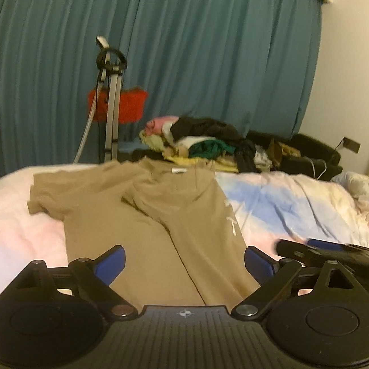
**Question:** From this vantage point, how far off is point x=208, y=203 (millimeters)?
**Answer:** Its depth is about 471 mm.

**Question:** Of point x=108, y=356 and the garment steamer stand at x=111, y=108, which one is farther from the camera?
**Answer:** That would be the garment steamer stand at x=111, y=108.

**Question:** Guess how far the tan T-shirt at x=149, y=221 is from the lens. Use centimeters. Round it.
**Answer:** The tan T-shirt at x=149, y=221 sits about 38 cm away.

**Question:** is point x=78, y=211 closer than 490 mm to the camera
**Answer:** Yes.

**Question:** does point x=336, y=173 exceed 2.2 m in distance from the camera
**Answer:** No.

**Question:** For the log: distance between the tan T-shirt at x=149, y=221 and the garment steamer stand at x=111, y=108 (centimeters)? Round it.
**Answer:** Roughly 79 cm.

